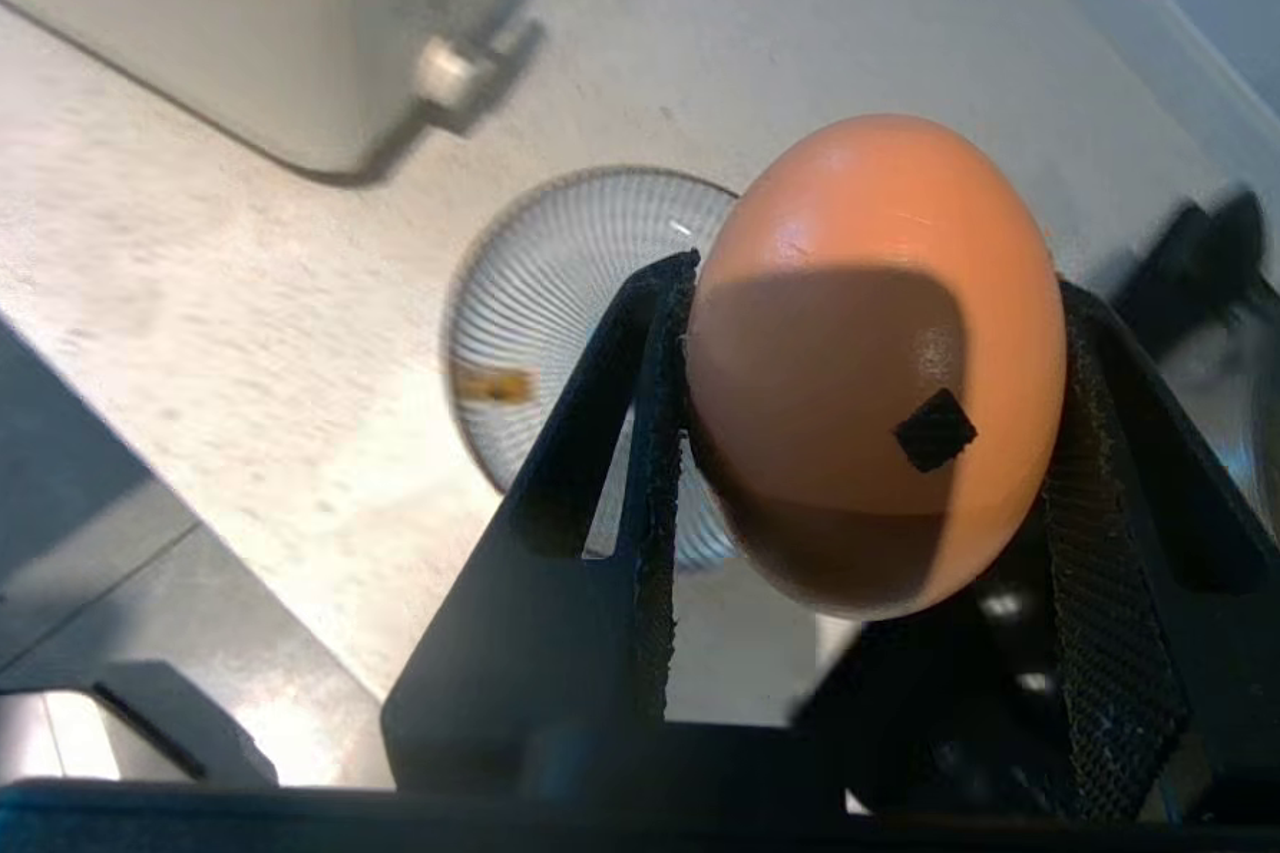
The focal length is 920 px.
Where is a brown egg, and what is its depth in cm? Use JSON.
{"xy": [875, 327], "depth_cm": 10.0}
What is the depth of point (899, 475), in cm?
10.1
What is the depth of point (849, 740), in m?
0.38
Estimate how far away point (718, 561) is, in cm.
39.1
